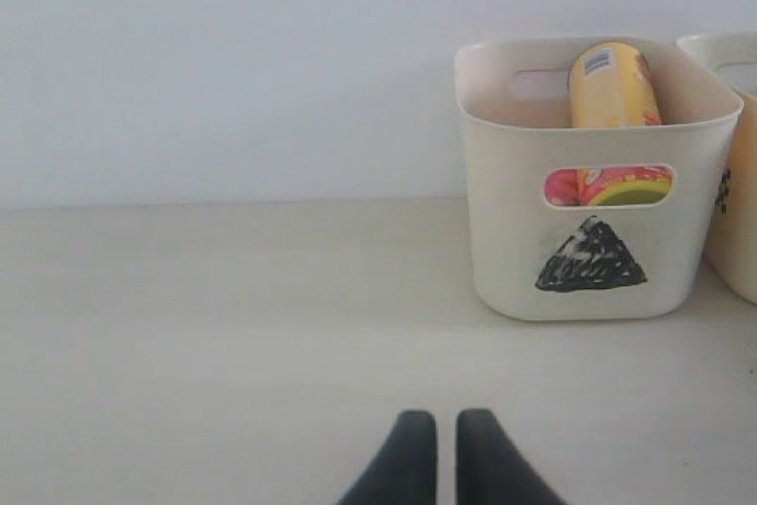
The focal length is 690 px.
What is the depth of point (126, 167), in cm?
67.3
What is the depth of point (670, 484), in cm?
36.9
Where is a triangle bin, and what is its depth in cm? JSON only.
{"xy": [508, 202], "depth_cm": 43.8}
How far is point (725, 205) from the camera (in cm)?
49.7
